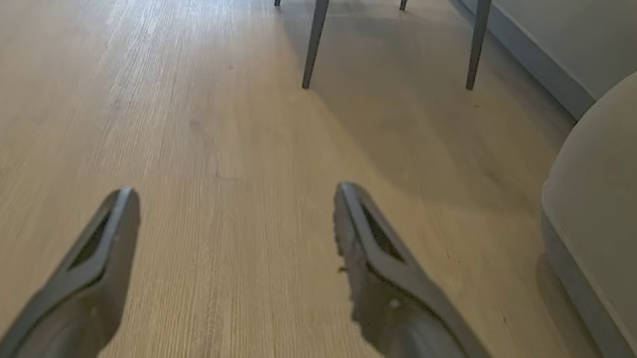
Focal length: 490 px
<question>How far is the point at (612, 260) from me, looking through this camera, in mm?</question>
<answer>590 mm.</answer>
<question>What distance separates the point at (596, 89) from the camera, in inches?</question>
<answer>Around 39.3 in.</answer>
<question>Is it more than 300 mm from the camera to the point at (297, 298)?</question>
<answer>Yes.</answer>
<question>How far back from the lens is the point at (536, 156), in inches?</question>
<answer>Its depth is about 39.5 in.</answer>
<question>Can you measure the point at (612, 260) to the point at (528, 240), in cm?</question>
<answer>I'd say 23.4 cm.</answer>
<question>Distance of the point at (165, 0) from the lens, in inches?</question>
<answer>About 54.4 in.</answer>
